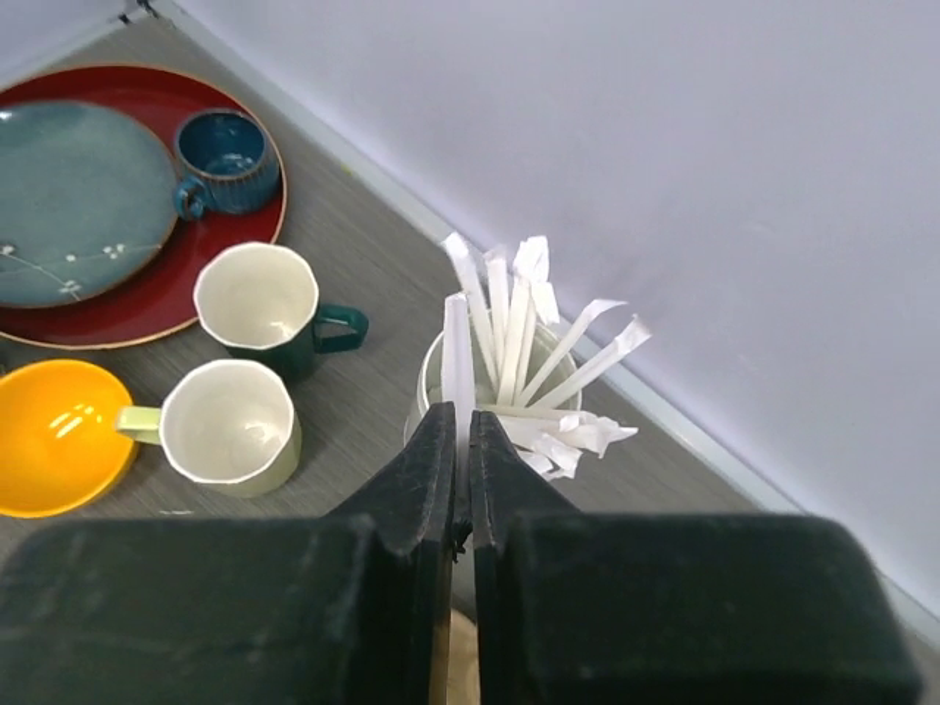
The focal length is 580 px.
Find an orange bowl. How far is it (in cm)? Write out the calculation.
Pixel: (63, 454)
Opposite edges: (68, 360), (68, 510)
Apparent span = 510 - 360 = 150 px
True span ≈ 10.7 cm
Distance = focal length * true span / apparent span = 580 * 10.7 / 150 = 41.4 cm
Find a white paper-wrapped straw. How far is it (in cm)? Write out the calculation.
Pixel: (635, 334)
Opposite edges: (546, 408), (644, 325)
Apparent span = sqrt((644 - 546)^2 + (408 - 325)^2) = 128 px
True span ≈ 8.0 cm
Distance = focal length * true span / apparent span = 580 * 8.0 / 128 = 36.2 cm
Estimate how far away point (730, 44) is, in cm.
30.5
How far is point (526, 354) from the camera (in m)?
0.386
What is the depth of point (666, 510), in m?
0.516
